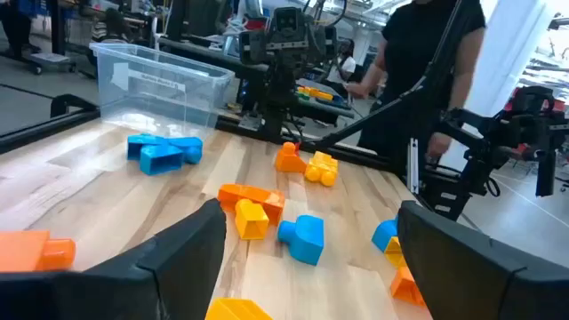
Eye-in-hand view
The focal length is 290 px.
**which way do i move the gripper sideways to line up with the small blue block at (190, 145)?**
left

**Which way along the left-right axis of the frame is the small yellow block at (252, 219) from the hand?**
left

**Which vertical direction in the frame moves the gripper away from the small yellow block at (252, 219)?**
up

